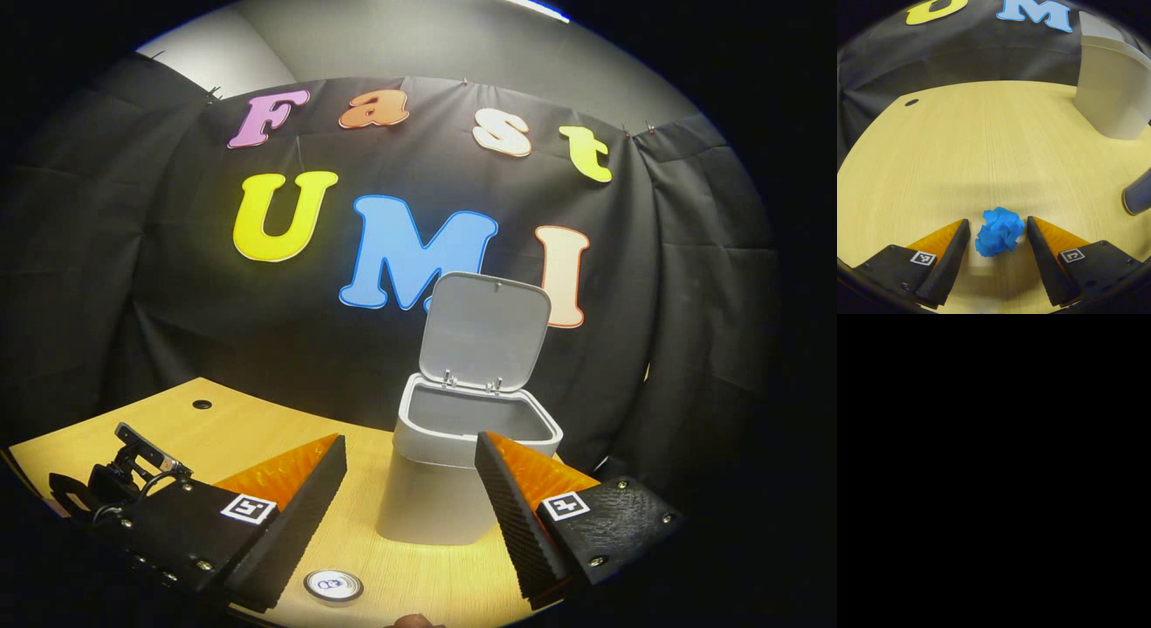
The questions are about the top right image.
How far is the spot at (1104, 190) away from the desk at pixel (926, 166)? 25.8 cm.
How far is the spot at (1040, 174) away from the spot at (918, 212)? 16.1 cm.
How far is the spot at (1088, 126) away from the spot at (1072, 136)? 7.6 cm.
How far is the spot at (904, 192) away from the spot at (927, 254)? 12.5 cm.
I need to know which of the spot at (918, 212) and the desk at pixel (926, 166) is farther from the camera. The desk at pixel (926, 166).
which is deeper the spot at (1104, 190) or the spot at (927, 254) The spot at (1104, 190).
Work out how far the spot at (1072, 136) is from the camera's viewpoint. 22.2 cm.
